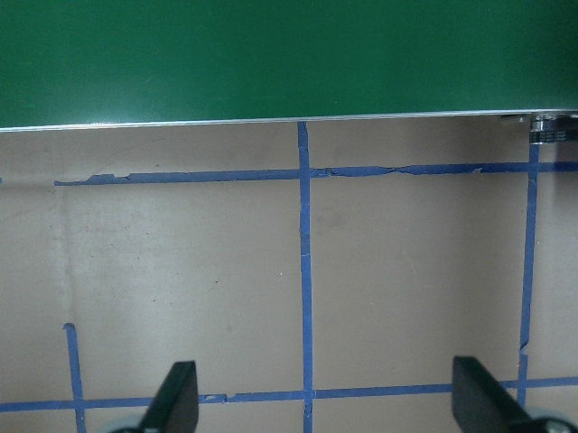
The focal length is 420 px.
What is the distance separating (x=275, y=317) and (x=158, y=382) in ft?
0.480

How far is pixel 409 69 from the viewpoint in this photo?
34.5 cm

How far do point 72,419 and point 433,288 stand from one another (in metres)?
0.415

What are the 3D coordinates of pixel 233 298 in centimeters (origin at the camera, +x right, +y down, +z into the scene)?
(-6.0, 8.4, 44.1)

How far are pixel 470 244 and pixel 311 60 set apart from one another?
10.01 inches

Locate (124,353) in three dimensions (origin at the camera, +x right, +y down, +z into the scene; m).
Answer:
(-0.176, 0.144, 0.445)

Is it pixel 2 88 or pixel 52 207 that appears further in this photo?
pixel 52 207

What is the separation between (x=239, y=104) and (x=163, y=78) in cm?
6.5

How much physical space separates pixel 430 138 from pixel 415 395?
0.280 meters

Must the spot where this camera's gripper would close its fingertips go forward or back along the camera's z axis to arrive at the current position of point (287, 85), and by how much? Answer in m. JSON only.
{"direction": "forward", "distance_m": 0.182}

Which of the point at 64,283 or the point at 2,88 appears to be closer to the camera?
the point at 2,88

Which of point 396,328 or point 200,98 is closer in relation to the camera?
point 200,98

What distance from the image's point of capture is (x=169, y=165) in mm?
418

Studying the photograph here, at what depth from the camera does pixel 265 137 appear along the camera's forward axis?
1.370 feet

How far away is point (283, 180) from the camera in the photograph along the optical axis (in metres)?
0.425

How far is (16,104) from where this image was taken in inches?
13.27

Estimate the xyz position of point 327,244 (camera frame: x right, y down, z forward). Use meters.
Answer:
(0.039, 0.027, 0.436)

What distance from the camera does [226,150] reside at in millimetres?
418

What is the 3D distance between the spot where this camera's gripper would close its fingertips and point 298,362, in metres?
0.309

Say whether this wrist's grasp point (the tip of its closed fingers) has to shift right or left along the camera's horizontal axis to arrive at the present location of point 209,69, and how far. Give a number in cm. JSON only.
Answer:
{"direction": "left", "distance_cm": 7.7}

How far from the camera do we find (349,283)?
1.453 feet

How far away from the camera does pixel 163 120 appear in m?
0.341

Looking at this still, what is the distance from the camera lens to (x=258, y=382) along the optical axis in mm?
455

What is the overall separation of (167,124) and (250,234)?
14.3 centimetres

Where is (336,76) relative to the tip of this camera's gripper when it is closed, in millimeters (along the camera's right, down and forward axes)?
(26, -174, 182)
